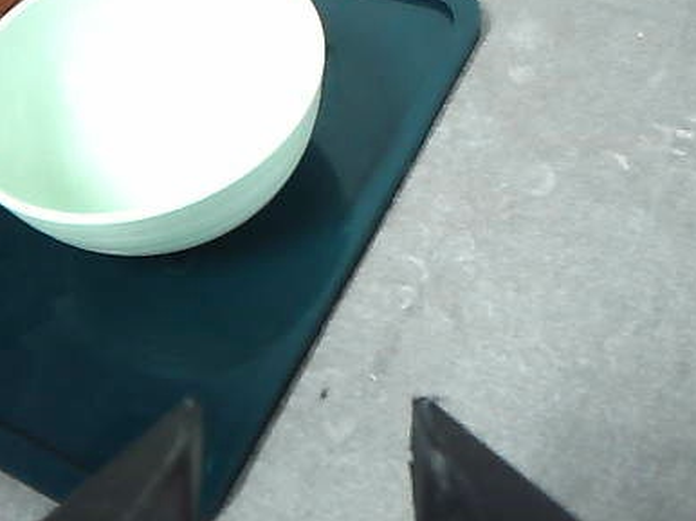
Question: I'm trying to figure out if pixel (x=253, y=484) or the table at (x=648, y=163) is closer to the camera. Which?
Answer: Pixel (x=253, y=484)

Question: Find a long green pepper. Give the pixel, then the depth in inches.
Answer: I can't find the long green pepper in this picture.

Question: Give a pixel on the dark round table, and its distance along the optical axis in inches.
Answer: No dark round table in view, so I can't say.

